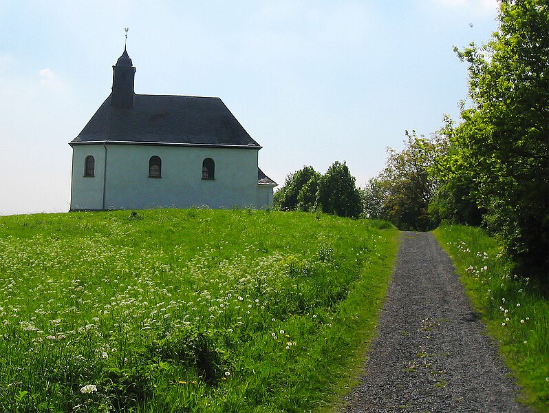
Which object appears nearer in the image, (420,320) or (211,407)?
(211,407)

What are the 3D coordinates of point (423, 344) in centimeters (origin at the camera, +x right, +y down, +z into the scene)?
(239, 222, 838)

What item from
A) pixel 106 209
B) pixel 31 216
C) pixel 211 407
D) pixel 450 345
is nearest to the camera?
pixel 211 407

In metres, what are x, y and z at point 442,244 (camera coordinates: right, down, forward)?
(6.45, 1.47, 20.00)

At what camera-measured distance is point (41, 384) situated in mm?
5383

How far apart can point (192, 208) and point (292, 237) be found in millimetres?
10566

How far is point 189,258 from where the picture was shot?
14906 mm

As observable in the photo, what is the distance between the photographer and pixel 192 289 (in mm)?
10875

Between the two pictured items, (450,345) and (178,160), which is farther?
(178,160)

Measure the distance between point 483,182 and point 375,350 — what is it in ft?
19.4

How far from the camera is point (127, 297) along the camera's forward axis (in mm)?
9766

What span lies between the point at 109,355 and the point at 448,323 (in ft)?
20.0

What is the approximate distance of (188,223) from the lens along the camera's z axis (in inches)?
887

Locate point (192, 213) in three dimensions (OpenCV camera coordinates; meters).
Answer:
(-4.00, 0.35, 25.55)

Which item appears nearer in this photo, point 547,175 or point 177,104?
point 547,175

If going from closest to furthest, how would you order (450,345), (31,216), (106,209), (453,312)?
(450,345) → (453,312) → (31,216) → (106,209)

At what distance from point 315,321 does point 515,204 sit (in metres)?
5.62

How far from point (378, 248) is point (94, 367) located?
13.3 meters

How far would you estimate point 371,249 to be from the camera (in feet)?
56.1

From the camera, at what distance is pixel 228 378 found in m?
6.71

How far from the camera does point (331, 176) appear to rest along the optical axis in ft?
131

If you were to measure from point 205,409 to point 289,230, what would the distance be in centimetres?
1474

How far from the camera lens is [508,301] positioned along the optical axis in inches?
392
